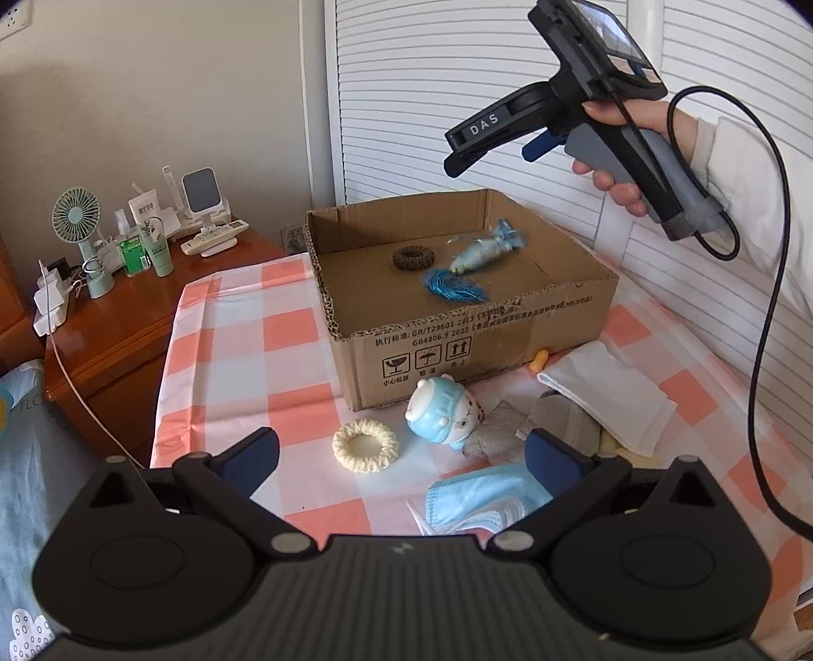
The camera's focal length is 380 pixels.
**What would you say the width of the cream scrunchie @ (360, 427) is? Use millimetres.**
46 millimetres

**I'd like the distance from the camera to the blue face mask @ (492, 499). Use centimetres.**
17.1 centimetres

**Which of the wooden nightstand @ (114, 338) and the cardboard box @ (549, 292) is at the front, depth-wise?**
the cardboard box

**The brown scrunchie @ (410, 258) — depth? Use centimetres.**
41.8 centimetres

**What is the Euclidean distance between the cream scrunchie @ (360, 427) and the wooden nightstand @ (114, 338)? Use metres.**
0.444 metres

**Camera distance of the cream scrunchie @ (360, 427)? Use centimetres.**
26.6 centimetres

